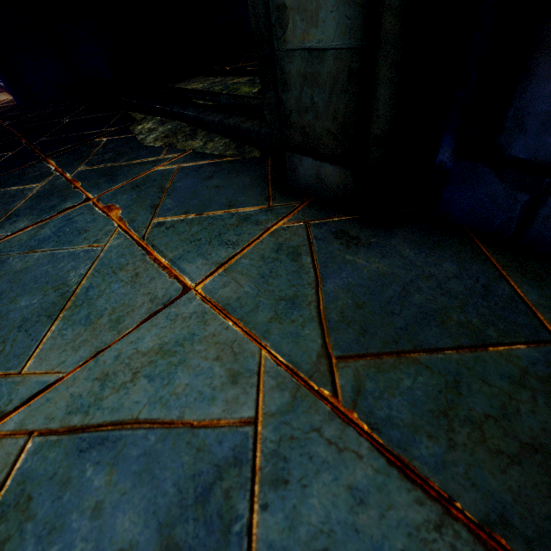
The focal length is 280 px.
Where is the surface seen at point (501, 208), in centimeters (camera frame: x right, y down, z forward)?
(74, -22, 91)

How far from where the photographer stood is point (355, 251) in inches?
40.1

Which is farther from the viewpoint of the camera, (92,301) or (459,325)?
(92,301)

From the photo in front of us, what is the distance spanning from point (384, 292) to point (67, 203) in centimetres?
180

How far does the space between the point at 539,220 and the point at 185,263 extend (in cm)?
121

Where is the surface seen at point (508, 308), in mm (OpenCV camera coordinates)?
(652, 93, 771)

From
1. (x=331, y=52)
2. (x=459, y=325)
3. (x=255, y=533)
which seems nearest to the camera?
(x=255, y=533)

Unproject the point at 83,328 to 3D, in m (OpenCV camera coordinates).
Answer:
(-0.66, 0.18, 0.94)

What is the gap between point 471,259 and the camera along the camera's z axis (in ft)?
3.00

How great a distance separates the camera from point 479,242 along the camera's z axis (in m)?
0.96

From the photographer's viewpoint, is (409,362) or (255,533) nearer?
(255,533)

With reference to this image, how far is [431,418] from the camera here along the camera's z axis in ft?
2.01

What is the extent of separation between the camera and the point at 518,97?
729 mm

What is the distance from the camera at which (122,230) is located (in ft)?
4.45

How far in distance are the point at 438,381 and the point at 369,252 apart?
483 millimetres

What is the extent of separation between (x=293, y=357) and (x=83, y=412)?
0.57 meters

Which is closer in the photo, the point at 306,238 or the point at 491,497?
the point at 491,497

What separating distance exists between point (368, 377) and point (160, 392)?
21.4 inches

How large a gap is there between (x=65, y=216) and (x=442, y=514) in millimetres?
1944

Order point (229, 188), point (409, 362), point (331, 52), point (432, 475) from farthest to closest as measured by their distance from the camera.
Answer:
1. point (229, 188)
2. point (331, 52)
3. point (409, 362)
4. point (432, 475)

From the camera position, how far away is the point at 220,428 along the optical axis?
64 cm

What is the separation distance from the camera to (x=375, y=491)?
0.53m

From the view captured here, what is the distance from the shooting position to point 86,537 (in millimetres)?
540
